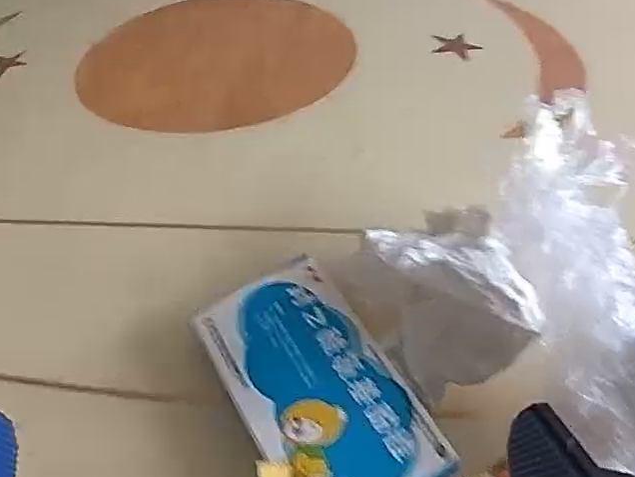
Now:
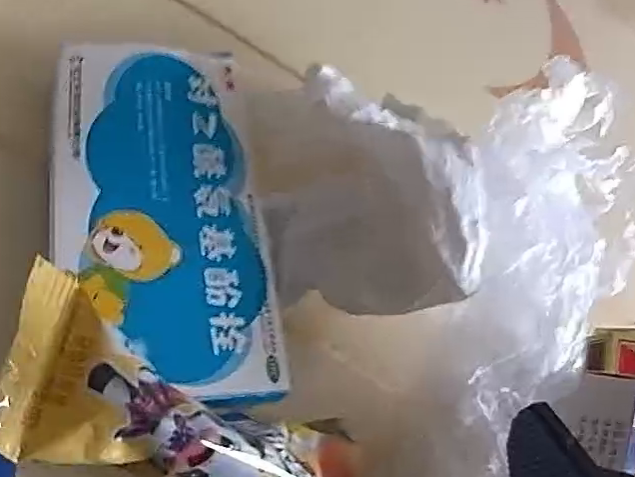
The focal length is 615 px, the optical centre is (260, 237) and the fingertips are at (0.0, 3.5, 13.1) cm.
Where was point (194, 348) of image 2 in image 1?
[384, 465]
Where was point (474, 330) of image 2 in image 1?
[559, 348]
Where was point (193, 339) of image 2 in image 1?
[380, 460]
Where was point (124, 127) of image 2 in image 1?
[265, 349]
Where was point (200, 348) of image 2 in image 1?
[387, 463]
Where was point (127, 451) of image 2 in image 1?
out of view
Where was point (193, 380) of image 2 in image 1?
out of view
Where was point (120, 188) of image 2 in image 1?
[284, 391]
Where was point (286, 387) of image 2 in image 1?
[455, 457]
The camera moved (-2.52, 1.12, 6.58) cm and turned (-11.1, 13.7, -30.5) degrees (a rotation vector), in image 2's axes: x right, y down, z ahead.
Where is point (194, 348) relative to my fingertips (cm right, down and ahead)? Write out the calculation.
Match in image 1: (384, 465)
Lens distortion: large, but it mostly cancels out here
Corrected for the turn = (384, 465) rotated by (11.1, -13.7, 30.5) degrees = (144, 334)
Shift in x = 144 − 194 = -50 px
Pixels from centre = 144 − 260 = -116 px
Depth = (focal length × move right − pixels from centre × move ahead) ÷ shift = (615 × (-2.52) − (-116) × 6.58) ÷ (-50) = (-1549.8 − (-763.28)) ÷ (-50) = -786.52 ÷ (-50) = 15.7 cm
Right of the camera = (x − centre x) × depth ÷ focal length = (194 − 260) × 15.7 ÷ 615 = -1.7 cm
Down from the camera = (y − centre y) × depth ÷ focal length = (348 − 237) × 15.7 ÷ 615 = 2.8 cm
From the fingertips = (right, down, depth) − fingertips = (-1.7, 2.8, 15.7) − (0.0, 3.5, 13.1) = (-1.7, -0.7, 2.6) cm
Would the fingertips close on that exact spot? no
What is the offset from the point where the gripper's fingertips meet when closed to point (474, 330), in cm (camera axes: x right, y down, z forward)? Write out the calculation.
Match in image 1: (559, 348)
Lens distortion: too large to triangulate
Depth ≈ 15.8 cm
Right of the camera ≈ 5.8 cm
Down from the camera ≈ 2.5 cm
From the fingertips = (right, down, depth) − fingertips = (5.8, 2.5, 15.8) − (0.0, 3.5, 13.1) = (5.8, -1.0, 2.7) cm
Would the fingertips close on that exact spot? no
